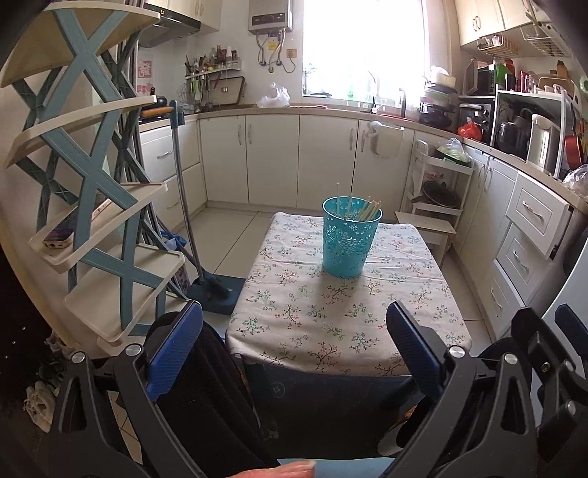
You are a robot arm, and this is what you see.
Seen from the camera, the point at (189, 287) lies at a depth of 0.929 m.
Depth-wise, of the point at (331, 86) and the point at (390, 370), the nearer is the point at (390, 370).
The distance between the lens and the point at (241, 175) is 1.575 m.
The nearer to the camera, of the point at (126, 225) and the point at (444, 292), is the point at (126, 225).
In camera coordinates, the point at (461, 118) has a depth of 1.240 m.
